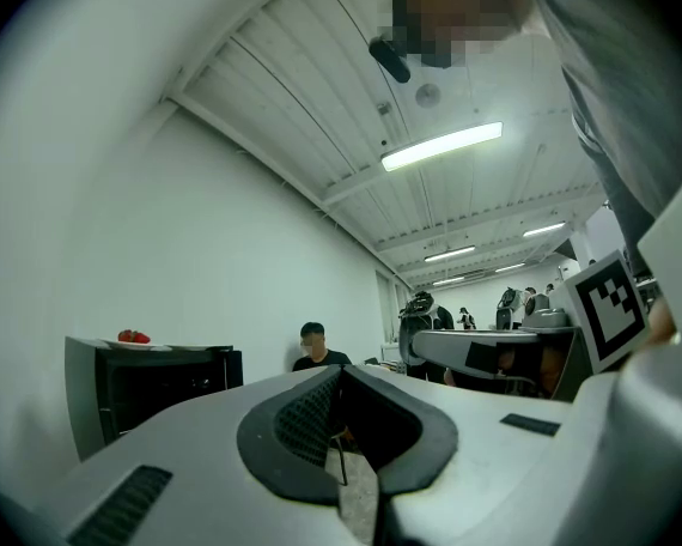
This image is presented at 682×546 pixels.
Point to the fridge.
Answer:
(147, 383)

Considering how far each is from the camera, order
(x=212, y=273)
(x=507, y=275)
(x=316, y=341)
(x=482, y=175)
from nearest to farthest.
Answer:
(x=212, y=273) < (x=316, y=341) < (x=482, y=175) < (x=507, y=275)

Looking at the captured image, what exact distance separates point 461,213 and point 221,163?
3298 mm

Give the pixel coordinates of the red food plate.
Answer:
[133, 340]

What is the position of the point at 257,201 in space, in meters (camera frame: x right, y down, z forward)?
(-0.737, -0.638, 1.475)

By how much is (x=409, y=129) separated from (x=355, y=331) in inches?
96.91

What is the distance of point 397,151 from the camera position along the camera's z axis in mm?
1301

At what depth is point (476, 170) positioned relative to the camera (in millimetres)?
1791

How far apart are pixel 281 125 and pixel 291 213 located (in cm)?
85.6

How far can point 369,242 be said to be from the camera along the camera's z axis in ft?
10.210

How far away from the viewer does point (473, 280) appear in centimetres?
407.4

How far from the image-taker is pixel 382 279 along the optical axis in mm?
3997

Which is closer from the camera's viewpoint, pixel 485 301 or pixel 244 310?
pixel 244 310

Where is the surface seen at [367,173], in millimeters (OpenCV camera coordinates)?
(290, -1076, 1805)

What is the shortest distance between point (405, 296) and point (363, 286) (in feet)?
7.306

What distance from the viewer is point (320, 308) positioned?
6.337 ft

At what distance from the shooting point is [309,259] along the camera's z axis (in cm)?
194.0

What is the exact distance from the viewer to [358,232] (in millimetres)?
2771

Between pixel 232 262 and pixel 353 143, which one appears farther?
pixel 353 143
